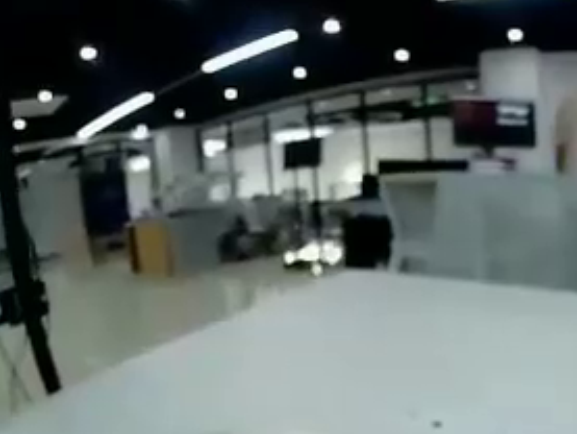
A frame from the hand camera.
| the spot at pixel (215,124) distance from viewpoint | 5.99 metres |
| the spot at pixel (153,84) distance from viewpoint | 5.49 metres |
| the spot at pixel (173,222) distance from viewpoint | 5.23 metres |
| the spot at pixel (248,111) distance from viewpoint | 5.92 metres |
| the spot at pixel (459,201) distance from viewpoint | 1.00 metres |
